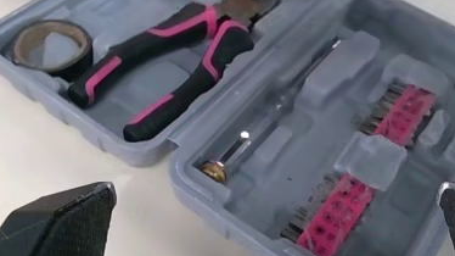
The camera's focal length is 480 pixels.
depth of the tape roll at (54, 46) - 263mm
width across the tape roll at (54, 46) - 43mm
